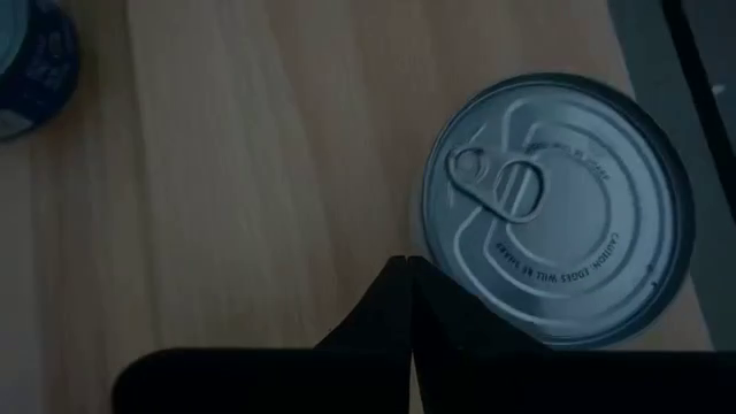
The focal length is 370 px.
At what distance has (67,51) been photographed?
0.17m

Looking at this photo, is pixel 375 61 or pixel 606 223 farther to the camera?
pixel 375 61

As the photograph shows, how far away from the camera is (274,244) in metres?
0.14

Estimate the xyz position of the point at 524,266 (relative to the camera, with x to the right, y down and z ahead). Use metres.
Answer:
(0.046, 0.017, 0.110)

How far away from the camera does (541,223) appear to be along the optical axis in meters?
0.11

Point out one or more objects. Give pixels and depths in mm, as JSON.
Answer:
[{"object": "tin", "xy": [560, 207], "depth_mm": 112}]

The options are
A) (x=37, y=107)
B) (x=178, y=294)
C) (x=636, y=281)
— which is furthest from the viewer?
(x=37, y=107)

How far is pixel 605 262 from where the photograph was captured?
0.11 meters

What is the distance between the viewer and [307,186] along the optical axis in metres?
0.14

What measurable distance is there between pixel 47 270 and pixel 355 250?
148 millimetres

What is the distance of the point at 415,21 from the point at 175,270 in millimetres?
135

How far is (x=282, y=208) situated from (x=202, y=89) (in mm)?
56

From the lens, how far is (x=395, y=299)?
7.6 centimetres

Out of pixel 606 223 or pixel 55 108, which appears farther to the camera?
pixel 55 108

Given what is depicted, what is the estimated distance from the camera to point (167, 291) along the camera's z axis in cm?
13.3

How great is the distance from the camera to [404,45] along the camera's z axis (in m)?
0.15

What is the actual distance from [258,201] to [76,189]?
0.11 m

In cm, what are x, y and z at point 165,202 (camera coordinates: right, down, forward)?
(-7.6, -0.2, 13.7)
